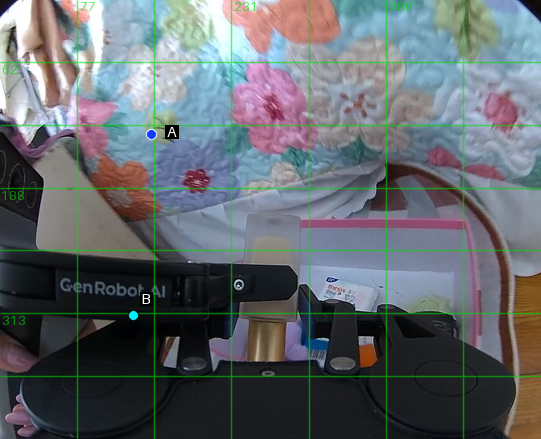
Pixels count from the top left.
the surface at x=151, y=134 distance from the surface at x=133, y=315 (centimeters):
37.9
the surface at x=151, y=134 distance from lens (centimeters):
35.9
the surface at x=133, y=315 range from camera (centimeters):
6.5
